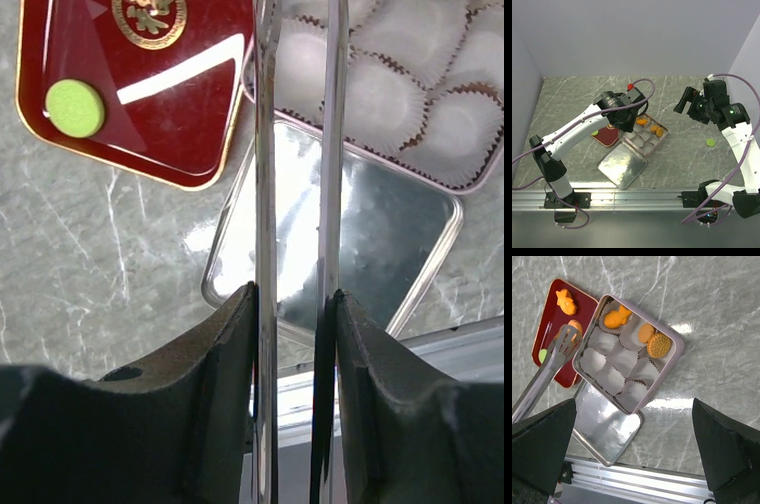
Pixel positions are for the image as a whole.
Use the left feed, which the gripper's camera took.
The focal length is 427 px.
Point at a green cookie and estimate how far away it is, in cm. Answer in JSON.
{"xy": [75, 106], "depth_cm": 33.3}
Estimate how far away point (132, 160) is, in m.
0.35
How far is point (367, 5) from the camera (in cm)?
28.0
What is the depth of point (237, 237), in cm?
38.0
